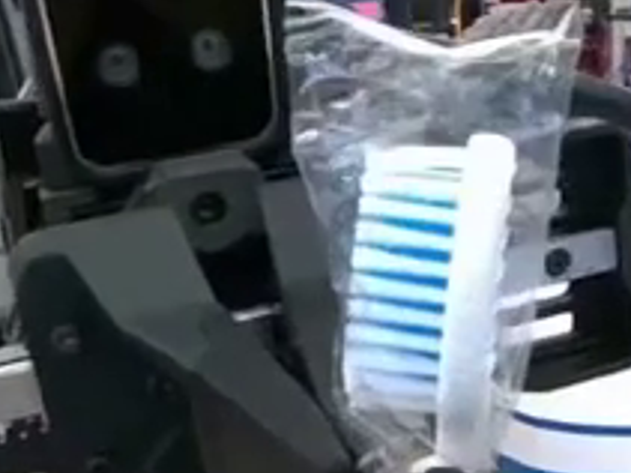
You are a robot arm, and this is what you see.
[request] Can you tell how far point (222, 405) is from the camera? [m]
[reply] 0.146 m.
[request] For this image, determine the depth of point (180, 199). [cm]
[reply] 19.8 cm.
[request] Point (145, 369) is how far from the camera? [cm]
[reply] 18.0 cm.
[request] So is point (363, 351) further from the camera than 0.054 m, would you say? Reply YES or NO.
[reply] YES.
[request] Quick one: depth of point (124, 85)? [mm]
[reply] 209 mm.
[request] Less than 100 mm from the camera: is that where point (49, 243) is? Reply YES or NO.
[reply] NO.
